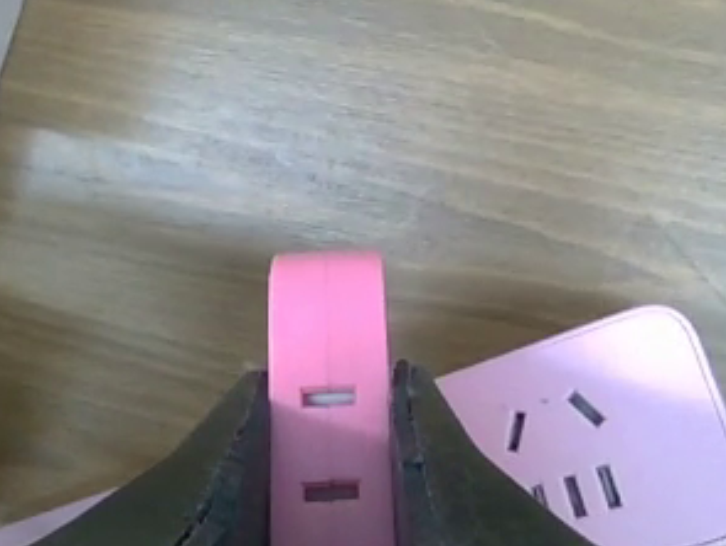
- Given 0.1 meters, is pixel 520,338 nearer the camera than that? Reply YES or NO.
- NO
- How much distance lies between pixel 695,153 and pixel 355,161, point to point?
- 0.080 meters
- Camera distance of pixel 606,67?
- 0.225 meters
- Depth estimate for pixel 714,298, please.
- 0.223 meters
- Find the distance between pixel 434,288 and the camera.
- 0.235 meters
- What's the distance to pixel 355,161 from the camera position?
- 0.238 meters
